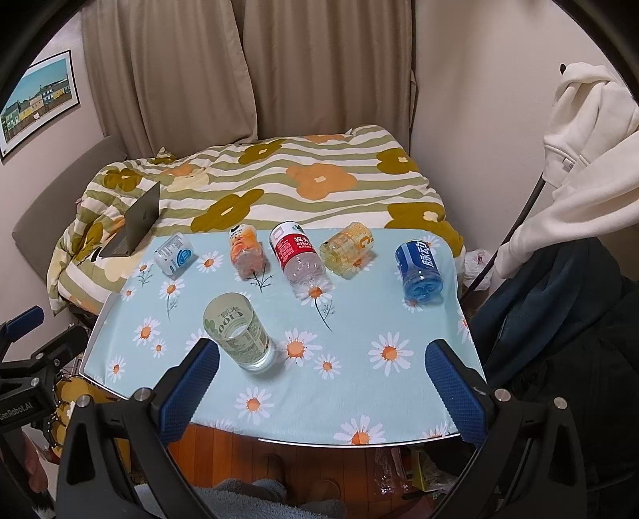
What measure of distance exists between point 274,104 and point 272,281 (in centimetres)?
141.8

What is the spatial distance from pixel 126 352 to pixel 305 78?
1603 mm

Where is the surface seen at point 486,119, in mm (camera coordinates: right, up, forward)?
(600, 550, 601)

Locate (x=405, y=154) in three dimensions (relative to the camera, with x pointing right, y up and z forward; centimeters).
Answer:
(42.1, 58.5, 106.8)

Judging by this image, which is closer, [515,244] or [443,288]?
[515,244]

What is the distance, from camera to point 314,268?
15.80 inches

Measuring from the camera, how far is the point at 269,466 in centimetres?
72.0

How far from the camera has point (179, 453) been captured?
0.758m

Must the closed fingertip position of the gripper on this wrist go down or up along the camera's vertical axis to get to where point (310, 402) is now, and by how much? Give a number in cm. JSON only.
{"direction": "down", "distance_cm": 13.6}

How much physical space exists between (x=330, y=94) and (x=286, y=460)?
196.3 cm

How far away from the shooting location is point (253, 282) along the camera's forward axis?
430mm

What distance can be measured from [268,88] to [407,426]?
5.531 ft

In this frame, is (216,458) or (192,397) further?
(216,458)

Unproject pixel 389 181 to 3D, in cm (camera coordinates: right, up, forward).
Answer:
(28.4, 37.2, 93.3)

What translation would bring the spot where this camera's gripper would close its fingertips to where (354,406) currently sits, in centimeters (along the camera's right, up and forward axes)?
(4.3, -14.0, 15.5)

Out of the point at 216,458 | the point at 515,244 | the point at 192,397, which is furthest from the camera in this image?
the point at 216,458

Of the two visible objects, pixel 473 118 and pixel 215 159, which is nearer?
pixel 473 118

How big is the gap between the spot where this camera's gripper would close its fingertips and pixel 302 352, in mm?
228

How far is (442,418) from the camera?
257 millimetres

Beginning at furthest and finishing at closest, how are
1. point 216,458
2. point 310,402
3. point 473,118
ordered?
point 216,458 → point 473,118 → point 310,402

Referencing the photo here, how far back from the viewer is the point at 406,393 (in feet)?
0.949

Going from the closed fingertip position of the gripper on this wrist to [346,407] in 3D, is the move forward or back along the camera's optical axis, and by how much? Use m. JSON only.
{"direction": "forward", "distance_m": 0.155}

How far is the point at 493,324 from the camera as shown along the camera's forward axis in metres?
0.304

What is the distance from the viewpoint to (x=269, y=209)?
2.718ft

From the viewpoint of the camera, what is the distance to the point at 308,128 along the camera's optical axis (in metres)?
1.446

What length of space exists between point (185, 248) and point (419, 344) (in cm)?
46.4

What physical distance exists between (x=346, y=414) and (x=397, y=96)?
1.666m
